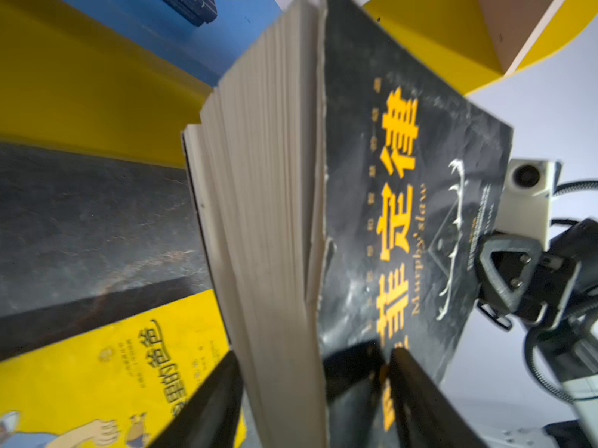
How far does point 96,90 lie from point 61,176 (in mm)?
86

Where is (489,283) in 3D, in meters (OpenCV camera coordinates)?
(0.152, 0.044, 0.194)

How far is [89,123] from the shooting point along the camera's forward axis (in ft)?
0.755

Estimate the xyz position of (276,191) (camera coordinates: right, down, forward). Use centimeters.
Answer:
(-0.5, -0.8, 6.4)

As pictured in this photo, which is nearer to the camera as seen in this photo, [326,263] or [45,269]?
[326,263]

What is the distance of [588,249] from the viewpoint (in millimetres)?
237

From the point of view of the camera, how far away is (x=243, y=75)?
2.57 inches

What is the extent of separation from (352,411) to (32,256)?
229 millimetres

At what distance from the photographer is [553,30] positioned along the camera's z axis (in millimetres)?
301

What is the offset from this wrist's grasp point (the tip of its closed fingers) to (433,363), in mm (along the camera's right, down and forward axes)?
(68, 20, 38)

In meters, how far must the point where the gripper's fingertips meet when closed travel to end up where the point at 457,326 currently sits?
0.118

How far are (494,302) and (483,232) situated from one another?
6.8 cm

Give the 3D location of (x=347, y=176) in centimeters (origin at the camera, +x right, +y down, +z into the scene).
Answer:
(1.3, -1.2, 6.6)

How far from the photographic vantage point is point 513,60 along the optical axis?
0.293m

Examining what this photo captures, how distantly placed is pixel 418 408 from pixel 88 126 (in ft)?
0.971

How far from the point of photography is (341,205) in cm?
6.6

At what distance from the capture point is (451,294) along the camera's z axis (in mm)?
142

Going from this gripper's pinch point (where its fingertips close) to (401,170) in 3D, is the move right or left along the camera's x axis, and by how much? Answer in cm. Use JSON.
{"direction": "right", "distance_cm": 3.1}

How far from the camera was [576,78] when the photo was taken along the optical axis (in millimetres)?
550

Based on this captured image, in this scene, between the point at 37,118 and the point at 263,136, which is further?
the point at 37,118

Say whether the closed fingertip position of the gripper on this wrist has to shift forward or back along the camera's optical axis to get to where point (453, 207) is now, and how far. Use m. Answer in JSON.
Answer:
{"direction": "forward", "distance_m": 0.033}

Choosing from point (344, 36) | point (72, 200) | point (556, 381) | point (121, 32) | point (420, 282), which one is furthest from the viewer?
point (556, 381)

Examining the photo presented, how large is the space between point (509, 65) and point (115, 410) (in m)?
0.514

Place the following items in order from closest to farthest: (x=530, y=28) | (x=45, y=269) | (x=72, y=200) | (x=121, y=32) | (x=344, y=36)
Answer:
(x=344, y=36) → (x=121, y=32) → (x=45, y=269) → (x=72, y=200) → (x=530, y=28)

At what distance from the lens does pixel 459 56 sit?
35.2 centimetres

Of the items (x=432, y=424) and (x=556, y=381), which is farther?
(x=556, y=381)

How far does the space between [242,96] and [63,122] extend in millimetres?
233
